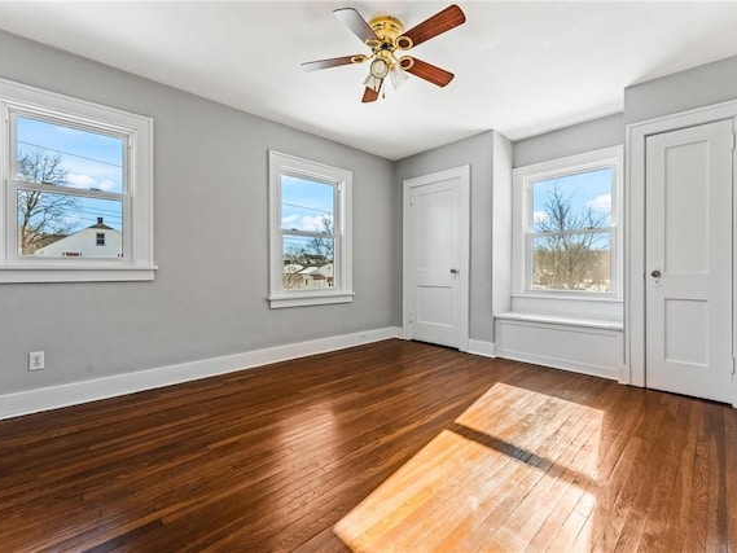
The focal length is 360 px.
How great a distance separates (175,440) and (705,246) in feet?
13.0

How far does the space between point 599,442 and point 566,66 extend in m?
2.69

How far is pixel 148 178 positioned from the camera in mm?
2884

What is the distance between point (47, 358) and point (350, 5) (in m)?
3.11

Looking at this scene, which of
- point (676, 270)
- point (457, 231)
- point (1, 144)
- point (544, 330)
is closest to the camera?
point (1, 144)

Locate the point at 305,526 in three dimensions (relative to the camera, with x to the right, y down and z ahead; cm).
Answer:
(-26, 99, 141)

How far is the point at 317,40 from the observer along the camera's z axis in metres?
2.47

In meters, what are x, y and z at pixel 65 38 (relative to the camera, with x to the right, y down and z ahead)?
(-2.09, -1.64, 2.37)

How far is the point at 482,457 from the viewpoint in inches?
76.7

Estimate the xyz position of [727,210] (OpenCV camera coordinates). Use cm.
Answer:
(263, -49, 273)

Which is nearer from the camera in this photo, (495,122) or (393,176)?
(495,122)

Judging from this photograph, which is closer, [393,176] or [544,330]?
[544,330]

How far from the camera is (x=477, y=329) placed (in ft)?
14.1

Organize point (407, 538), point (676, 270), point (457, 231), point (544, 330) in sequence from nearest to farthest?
point (407, 538)
point (676, 270)
point (544, 330)
point (457, 231)

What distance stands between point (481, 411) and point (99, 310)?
297cm

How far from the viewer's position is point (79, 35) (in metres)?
2.34

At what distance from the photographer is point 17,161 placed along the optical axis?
7.74 ft

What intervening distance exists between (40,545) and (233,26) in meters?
2.85

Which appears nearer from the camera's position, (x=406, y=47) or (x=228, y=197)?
(x=406, y=47)

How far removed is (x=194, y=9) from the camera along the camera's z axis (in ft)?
7.06

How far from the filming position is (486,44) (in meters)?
2.54

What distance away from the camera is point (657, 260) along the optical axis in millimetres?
3015

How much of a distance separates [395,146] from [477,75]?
1786mm
